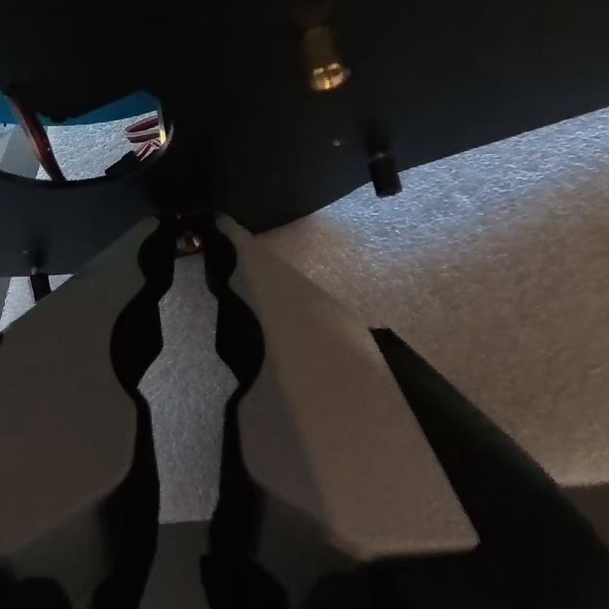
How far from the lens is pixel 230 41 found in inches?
3.61

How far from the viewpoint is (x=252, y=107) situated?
0.112m

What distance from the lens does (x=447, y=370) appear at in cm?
13.7

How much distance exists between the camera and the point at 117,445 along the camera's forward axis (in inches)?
2.91

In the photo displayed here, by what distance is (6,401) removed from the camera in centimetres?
7.7

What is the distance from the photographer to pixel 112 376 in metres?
0.083

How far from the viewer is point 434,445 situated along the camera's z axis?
0.082 metres

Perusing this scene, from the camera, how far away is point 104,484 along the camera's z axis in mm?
69
